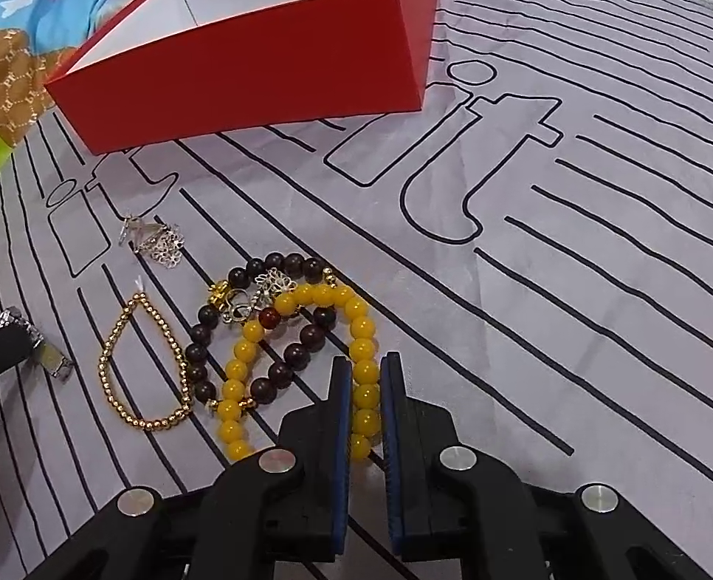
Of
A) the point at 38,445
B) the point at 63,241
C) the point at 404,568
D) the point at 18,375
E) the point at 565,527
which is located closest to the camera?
the point at 565,527

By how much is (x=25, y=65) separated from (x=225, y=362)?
513 mm

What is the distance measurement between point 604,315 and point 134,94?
9.82 inches

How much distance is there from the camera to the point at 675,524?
92mm

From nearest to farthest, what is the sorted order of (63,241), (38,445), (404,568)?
(404,568) < (38,445) < (63,241)

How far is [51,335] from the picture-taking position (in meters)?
0.189

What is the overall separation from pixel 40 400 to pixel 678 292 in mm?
261

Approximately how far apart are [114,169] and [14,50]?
351 mm

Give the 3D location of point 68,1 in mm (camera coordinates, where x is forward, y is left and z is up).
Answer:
(422, 384, 367)

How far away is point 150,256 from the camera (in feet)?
0.649

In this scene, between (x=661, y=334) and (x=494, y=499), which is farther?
(x=661, y=334)

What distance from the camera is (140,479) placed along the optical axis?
0.461 feet

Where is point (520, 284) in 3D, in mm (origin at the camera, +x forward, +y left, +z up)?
(145, -54, 1)

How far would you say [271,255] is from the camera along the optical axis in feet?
0.576

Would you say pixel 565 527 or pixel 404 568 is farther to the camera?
pixel 404 568

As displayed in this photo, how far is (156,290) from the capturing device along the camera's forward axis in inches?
7.31

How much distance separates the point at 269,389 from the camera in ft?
0.481

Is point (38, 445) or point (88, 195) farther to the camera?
point (88, 195)

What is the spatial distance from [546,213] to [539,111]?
0.062 m

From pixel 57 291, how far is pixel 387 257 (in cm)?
17.4

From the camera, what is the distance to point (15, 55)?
378 mm

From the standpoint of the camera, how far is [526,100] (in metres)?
0.191

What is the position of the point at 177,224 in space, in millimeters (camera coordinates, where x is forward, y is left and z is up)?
(205, 85, 30)
